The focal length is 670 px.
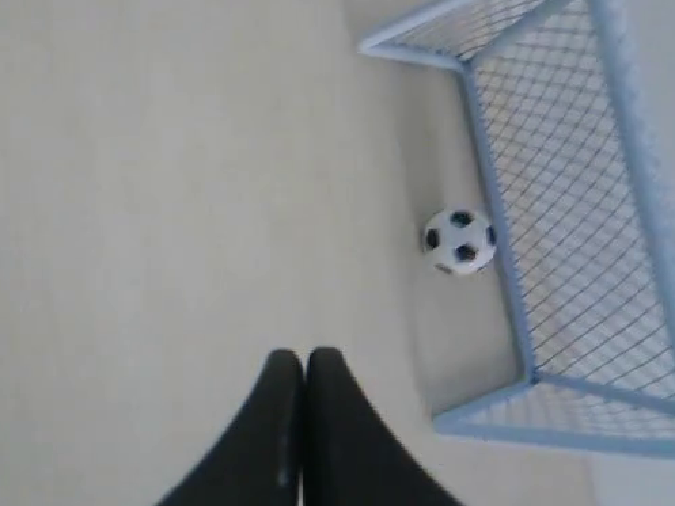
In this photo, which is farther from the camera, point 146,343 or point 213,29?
point 213,29

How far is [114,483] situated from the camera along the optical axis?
0.223m

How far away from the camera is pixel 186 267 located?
24.9 cm

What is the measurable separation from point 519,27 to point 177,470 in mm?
251

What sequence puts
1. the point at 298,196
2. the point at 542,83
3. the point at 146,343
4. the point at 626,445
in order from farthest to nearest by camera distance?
the point at 542,83 > the point at 298,196 > the point at 626,445 > the point at 146,343

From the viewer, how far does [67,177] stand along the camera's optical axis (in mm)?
224

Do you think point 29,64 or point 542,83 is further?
point 542,83

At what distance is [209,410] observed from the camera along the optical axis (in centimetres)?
24.8

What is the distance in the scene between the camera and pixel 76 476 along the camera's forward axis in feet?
0.704

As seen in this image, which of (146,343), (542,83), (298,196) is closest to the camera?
(146,343)

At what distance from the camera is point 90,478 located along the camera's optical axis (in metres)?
0.218

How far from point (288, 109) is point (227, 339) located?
0.345 feet

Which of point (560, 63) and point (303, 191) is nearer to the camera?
point (303, 191)

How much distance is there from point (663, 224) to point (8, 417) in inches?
8.67

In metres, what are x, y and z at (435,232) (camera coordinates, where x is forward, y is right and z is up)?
(0.344, 0.050, 0.011)

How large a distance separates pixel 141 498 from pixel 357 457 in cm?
17.0

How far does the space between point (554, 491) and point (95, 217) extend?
0.291 meters

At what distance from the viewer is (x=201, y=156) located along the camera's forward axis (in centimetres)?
26.0

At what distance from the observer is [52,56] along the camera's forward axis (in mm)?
226

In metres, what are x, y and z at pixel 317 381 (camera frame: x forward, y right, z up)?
(0.103, -0.003, -0.020)

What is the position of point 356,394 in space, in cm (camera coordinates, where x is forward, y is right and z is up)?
(10.0, 0.3, -2.1)

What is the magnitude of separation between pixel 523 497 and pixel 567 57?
0.743 ft

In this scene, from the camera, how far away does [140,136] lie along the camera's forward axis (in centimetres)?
24.4
